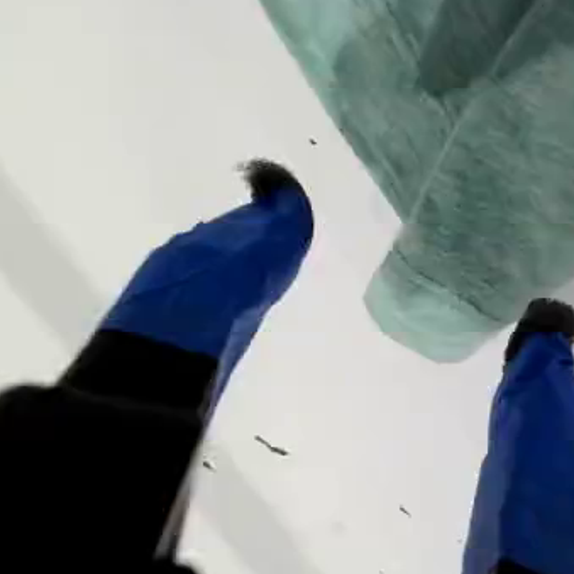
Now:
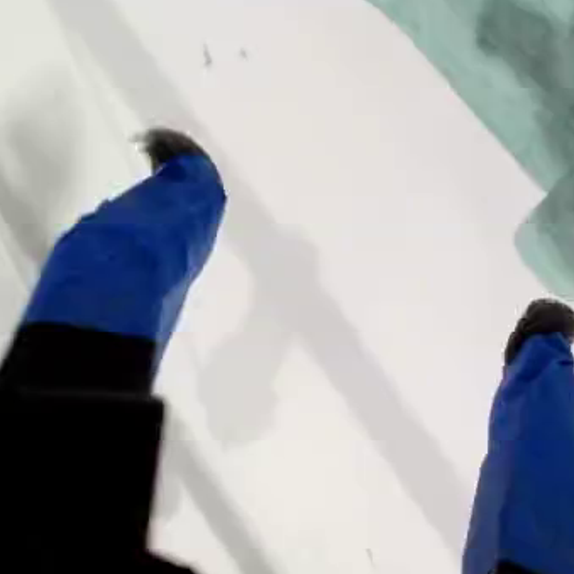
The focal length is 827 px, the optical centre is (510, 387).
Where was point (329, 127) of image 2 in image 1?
out of view
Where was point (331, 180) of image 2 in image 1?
out of view
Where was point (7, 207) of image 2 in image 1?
out of view
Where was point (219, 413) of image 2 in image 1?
out of view
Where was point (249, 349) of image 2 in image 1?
out of view
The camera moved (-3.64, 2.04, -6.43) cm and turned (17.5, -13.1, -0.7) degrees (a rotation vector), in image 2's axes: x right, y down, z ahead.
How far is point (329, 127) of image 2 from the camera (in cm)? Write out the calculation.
Match in image 1: out of view, so can't triangulate
Depth ~ 28.7 cm
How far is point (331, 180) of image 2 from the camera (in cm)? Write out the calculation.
Match in image 1: out of view, so can't triangulate
Depth ~ 29.8 cm
